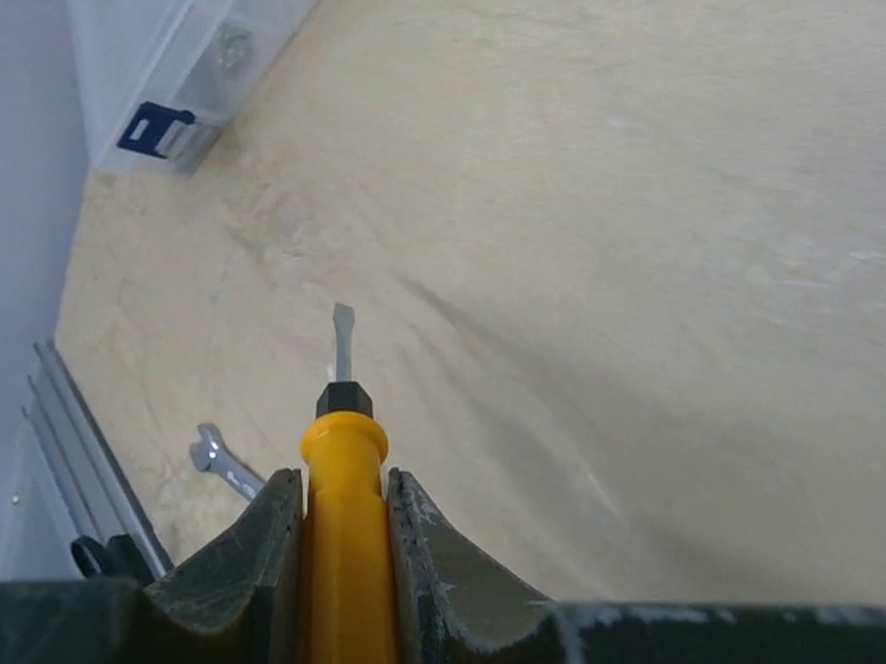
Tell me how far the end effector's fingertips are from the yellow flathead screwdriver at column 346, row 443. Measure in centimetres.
1.7 cm
